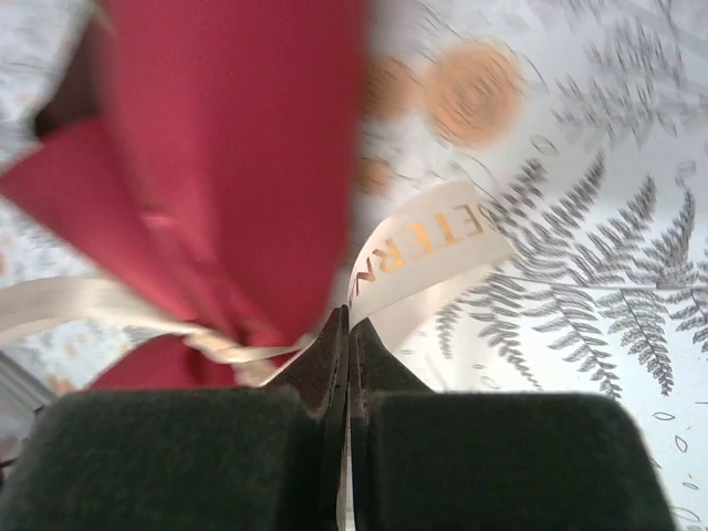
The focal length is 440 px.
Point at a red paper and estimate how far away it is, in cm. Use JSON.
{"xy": [221, 144], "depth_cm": 15.1}
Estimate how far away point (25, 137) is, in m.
0.384
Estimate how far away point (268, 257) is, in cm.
17.9
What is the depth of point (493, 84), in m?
0.170
